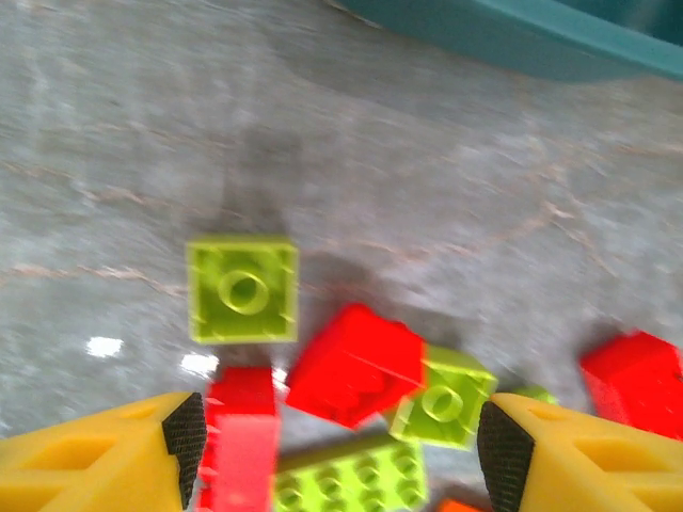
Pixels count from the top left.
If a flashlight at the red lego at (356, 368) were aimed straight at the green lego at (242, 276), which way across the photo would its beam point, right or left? Left
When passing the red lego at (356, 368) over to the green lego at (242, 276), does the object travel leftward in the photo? Yes
